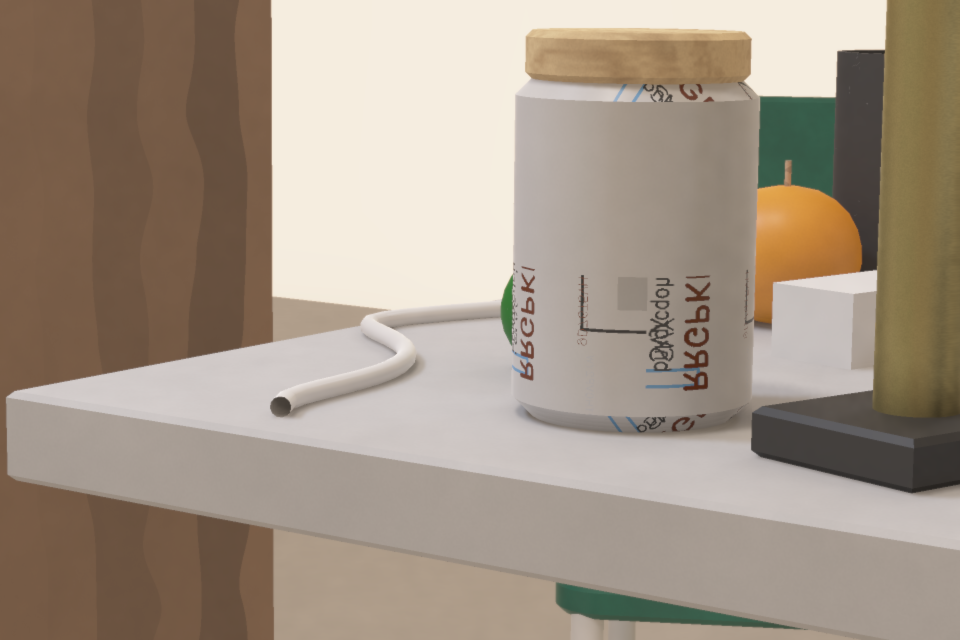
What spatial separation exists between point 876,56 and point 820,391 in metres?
0.20

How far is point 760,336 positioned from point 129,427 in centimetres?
27.4

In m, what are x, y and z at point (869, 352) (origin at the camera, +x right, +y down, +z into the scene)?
(0.139, 0.012, 0.829)

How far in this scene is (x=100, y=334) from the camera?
1.28 meters

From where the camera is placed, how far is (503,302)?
80.6cm

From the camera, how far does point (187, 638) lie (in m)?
1.36

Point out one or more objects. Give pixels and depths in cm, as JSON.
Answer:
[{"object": "jar", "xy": [635, 228], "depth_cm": 69.2}]

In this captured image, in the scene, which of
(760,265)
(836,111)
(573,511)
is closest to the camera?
(573,511)

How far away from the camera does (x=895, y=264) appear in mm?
654

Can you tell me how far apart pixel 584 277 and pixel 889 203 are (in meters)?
0.10

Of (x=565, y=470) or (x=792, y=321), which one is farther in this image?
(x=792, y=321)

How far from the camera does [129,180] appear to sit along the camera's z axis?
128.3cm

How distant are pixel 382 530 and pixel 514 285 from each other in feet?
0.31

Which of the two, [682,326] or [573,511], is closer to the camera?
[573,511]

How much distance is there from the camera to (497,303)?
0.94m

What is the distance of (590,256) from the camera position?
2.285 ft

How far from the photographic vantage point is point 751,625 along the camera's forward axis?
1.94 metres

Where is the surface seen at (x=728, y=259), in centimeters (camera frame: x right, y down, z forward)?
(7.5, -1.8, 70.5)
